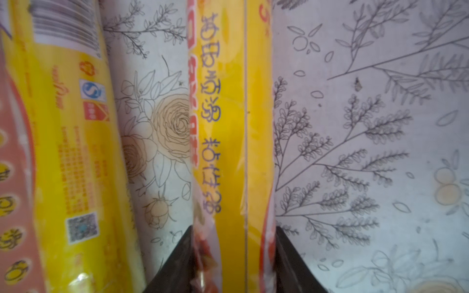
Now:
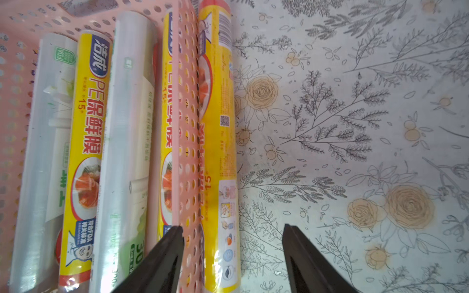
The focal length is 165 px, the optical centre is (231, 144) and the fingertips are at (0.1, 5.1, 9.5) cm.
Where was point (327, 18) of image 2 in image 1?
out of view
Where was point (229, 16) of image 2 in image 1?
out of view
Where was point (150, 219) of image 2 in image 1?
out of view
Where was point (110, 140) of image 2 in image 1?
out of view
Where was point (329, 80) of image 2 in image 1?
[303, 97]
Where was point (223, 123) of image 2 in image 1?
[78, 236]
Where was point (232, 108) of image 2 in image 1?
[106, 186]
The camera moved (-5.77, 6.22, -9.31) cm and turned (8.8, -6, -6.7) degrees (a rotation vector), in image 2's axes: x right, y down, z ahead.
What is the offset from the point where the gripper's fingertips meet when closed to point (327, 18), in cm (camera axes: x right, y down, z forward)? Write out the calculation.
Same point in image 1: out of view, so can't triangulate
Estimated depth ≈ 19.7 cm
Right of the camera ≈ 11.5 cm
Down from the camera ≈ -14.1 cm
Offset = (right, down, depth) - fingertips = (11.5, -14.1, 19.7) - (0.1, 5.1, 9.5) = (11.4, -19.2, 10.2) cm
Between the fingers? no
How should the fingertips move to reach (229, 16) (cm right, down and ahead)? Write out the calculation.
Same point in image 1: out of view, so can't triangulate
Estimated depth ≈ 19.3 cm
Right of the camera ≈ -0.3 cm
Down from the camera ≈ -14.1 cm
Offset = (right, down, depth) - fingertips = (-0.3, -14.1, 19.3) - (0.1, 5.1, 9.5) = (-0.4, -19.2, 9.8) cm
Between the fingers? no
